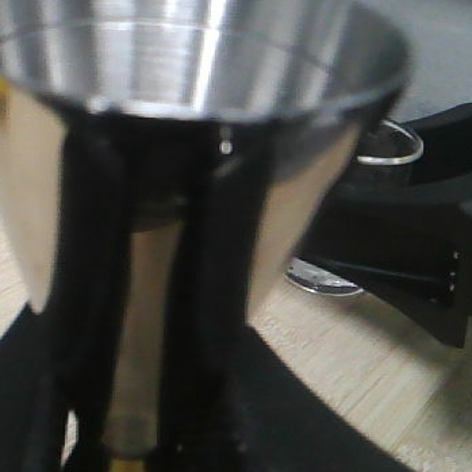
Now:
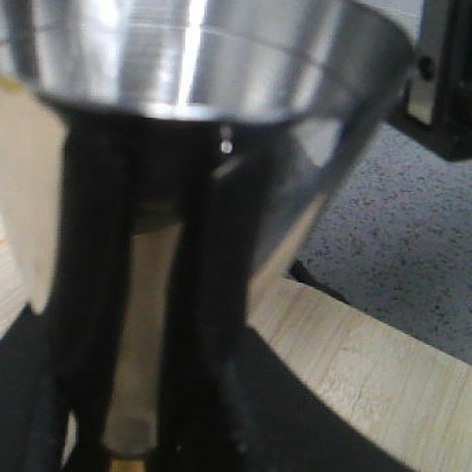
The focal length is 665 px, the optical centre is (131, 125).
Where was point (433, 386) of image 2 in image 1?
out of view
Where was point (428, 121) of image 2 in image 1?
moved
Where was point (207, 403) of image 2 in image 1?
on the gripper
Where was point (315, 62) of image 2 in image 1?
moved
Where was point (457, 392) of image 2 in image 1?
out of view
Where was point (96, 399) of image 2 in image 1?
on the gripper
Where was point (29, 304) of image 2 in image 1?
on the gripper
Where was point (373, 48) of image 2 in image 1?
on the gripper
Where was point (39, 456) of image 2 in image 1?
on the gripper
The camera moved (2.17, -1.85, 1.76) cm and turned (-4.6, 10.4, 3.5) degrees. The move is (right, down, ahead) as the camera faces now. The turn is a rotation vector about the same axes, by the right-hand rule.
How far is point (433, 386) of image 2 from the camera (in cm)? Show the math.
In image 1: out of view, so can't triangulate
Depth by eye ≈ 22.8 cm
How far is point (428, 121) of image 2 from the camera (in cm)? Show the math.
In image 1: it moved, so can't triangulate
Depth by eye ≈ 11.8 cm
